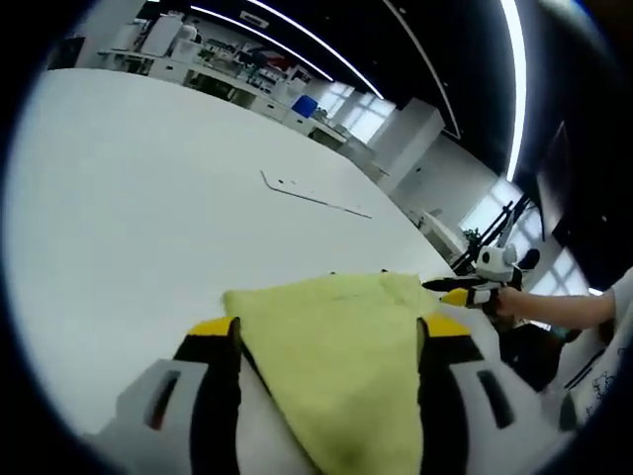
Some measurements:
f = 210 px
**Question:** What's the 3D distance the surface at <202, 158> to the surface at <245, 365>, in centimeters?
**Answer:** Approximately 27 centimeters.

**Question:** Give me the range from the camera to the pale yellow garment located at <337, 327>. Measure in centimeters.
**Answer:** 18 centimeters.

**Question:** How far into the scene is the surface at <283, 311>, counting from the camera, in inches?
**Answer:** 6 inches from the camera.

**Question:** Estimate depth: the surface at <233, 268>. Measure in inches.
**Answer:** Somewhere near 6 inches.

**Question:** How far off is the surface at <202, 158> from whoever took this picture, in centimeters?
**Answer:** 25 centimeters.

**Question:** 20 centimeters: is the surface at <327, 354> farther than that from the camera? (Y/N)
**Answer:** N

